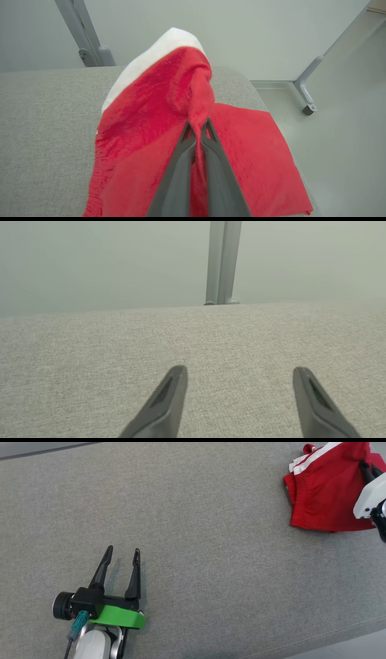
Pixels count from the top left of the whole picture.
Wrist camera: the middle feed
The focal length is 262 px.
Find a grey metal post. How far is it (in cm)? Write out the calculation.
Position in the image: (224, 240)
Edge pixels: (209, 238), (238, 241)
Apparent size = √((238 − 209)² + (241 − 238)²) = 29 px
Physical size ≈ 7.0 cm
Distance from the camera = focal length × physical size ÷ apparent size = 262 × 7.0 ÷ 29 = 63.2 cm
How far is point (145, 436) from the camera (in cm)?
7.3
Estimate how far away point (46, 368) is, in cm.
20.4
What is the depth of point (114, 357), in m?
0.22
